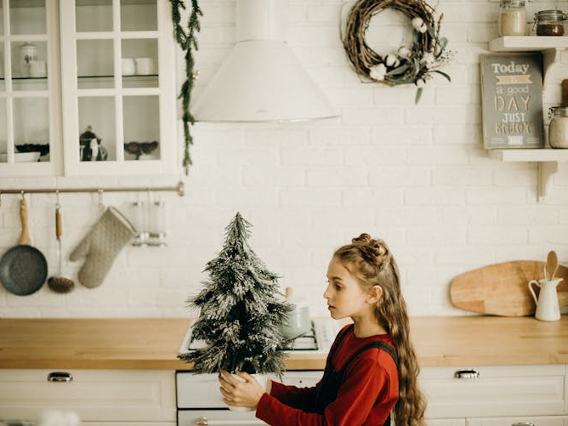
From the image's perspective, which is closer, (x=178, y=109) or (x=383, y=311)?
(x=383, y=311)

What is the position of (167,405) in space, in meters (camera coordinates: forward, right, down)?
(2.68, -0.44, 0.73)

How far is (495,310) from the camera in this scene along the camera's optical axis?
10.5 feet

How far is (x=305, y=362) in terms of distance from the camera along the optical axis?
2640mm

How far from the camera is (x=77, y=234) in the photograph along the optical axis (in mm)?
3196

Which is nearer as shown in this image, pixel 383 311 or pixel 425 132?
pixel 383 311

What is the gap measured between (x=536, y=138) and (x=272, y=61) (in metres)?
1.33

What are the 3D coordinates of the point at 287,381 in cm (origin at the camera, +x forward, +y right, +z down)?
(265, 1, 63)

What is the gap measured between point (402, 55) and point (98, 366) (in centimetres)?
178

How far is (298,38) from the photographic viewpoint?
310cm

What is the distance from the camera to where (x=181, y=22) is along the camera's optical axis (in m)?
3.07

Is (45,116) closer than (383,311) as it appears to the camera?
No

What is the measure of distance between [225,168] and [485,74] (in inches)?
47.8

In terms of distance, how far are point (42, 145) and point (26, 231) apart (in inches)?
17.9

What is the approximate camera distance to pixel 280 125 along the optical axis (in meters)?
3.14

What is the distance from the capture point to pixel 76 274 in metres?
3.21

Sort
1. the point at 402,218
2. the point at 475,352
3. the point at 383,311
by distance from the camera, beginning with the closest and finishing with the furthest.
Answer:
1. the point at 383,311
2. the point at 475,352
3. the point at 402,218

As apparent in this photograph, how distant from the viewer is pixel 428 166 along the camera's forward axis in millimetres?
3182

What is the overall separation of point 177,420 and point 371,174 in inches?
52.7

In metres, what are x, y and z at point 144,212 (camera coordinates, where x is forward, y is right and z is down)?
(3.18, -0.62, 0.00)

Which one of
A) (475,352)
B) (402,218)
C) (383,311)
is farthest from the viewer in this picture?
(402,218)

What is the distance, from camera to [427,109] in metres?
3.15

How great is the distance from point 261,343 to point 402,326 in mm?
419
